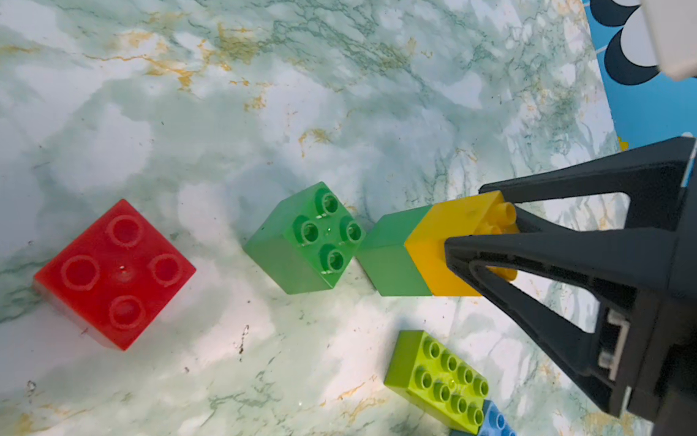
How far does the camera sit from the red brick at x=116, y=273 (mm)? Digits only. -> 124
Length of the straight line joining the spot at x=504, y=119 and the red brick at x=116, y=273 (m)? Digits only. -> 0.331
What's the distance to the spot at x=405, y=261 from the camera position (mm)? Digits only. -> 199
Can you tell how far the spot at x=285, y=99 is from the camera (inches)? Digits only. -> 8.7
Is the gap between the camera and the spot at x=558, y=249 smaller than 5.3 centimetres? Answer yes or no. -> No
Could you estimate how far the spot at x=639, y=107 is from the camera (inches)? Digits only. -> 22.4
